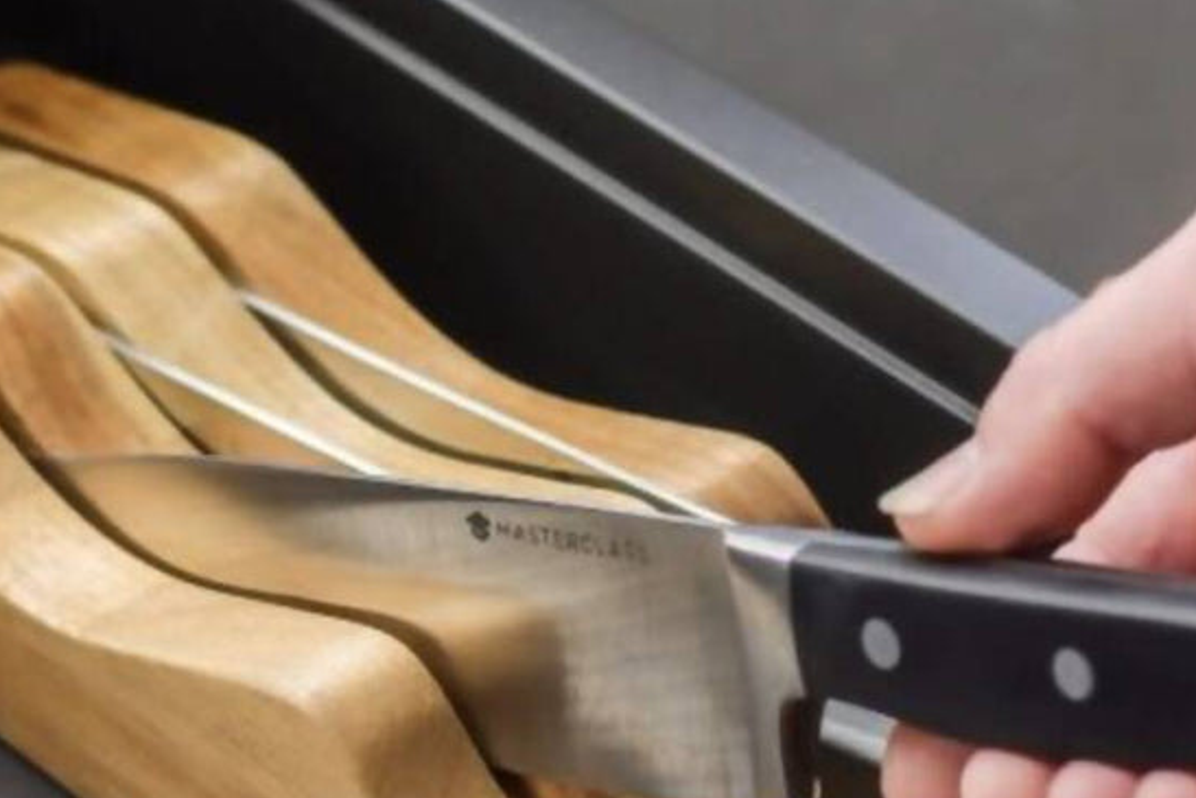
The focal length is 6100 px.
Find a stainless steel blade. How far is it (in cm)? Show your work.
Location: (512, 613)
Edge pixels: (60, 462), (794, 711)
Size in the image = sqrt((794 - 60)^2 + (711 - 462)^2) = 775 px
Actual size: about 12.5 cm
Depth = focal length * actual size / size in the image = 6100 * 12.5 / 775 = 98.4 cm
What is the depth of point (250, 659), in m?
0.998
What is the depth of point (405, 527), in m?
0.997
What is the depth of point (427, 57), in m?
1.114
